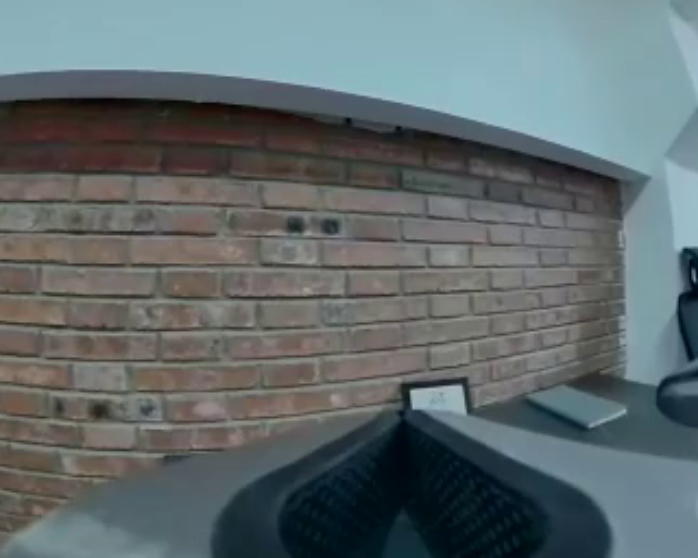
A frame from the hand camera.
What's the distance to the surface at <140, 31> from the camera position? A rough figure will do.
41 cm.

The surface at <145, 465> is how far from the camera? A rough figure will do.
It's 55 cm away.

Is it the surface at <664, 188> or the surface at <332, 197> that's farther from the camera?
The surface at <664, 188> is more distant.

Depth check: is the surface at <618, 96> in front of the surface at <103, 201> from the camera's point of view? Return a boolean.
False

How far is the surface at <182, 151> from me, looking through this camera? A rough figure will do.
Around 56 cm.

